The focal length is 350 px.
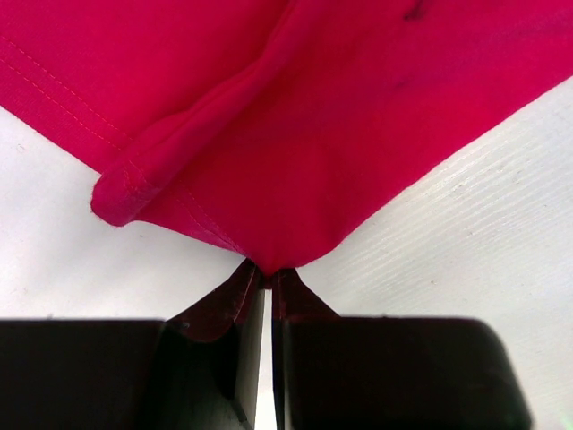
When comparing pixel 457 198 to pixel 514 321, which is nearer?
pixel 457 198

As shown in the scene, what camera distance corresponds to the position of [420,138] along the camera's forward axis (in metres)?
0.116

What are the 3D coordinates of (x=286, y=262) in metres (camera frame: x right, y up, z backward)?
(0.001, -0.016, -0.138)

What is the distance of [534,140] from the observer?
0.392 feet

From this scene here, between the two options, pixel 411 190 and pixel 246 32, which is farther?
pixel 411 190

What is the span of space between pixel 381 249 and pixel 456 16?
8.6 centimetres

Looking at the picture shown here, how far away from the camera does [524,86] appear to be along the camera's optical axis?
0.358ft

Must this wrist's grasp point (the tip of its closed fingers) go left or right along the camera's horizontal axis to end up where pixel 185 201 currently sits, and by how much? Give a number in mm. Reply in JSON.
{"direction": "left", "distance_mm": 30}

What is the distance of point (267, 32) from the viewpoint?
10.1 cm

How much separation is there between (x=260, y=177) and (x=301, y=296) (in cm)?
4.7

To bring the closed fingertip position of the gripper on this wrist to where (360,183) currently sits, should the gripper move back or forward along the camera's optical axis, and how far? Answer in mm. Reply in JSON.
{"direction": "back", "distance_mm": 28}

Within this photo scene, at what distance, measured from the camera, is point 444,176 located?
12.8 cm

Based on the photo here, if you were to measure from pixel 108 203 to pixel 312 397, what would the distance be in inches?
4.50

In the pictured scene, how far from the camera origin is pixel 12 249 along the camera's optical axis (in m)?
0.150

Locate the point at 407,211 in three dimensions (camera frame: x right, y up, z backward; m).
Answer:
(0.049, 0.004, -0.137)

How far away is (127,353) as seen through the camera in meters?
0.036

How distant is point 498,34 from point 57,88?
13.6 centimetres

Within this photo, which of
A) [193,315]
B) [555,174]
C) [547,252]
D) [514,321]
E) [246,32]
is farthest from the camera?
[514,321]

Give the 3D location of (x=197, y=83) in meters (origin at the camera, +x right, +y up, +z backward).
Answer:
(-0.027, 0.043, -0.108)

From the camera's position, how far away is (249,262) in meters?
0.133

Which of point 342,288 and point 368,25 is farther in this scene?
point 342,288

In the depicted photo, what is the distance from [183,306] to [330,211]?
9.0 centimetres

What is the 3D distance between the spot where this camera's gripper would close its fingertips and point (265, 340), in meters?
0.056

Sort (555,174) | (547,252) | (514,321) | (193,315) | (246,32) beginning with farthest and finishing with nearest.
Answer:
(514,321), (547,252), (555,174), (246,32), (193,315)

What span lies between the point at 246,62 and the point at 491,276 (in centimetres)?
13.7

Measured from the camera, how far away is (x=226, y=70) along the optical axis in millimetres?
106

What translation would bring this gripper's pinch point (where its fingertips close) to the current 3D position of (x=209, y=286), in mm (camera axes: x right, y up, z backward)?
(-28, -13, -12)
